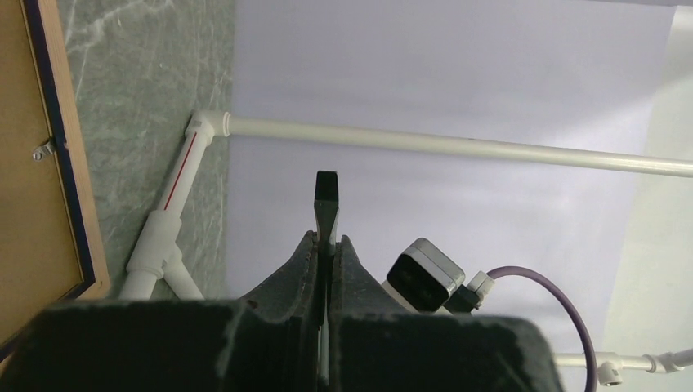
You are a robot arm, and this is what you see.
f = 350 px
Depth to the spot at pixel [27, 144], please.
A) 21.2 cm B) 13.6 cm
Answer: A) 21.2 cm
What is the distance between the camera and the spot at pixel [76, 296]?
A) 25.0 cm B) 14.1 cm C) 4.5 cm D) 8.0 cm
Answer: A) 25.0 cm
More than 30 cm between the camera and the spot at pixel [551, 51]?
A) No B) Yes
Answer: B) Yes
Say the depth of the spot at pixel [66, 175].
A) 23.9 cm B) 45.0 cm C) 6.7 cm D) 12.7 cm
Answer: A) 23.9 cm
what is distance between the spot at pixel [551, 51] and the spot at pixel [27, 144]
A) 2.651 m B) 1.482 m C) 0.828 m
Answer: C) 0.828 m
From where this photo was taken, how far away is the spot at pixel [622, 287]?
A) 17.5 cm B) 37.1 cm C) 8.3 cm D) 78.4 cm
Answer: D) 78.4 cm
